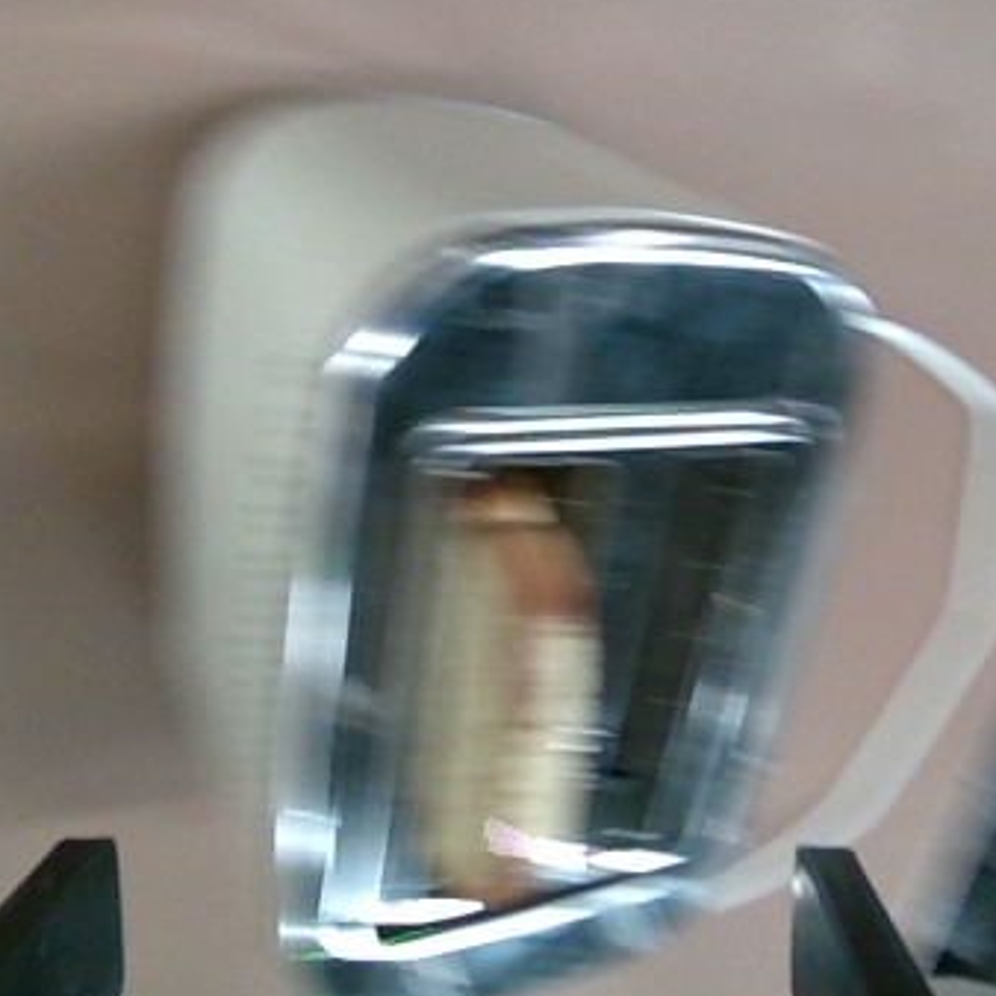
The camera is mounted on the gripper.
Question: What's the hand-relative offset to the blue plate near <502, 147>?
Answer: Not in this picture

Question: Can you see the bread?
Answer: Yes

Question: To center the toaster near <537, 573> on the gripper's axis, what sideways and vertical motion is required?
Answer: 10 mm to the right; 18 mm up

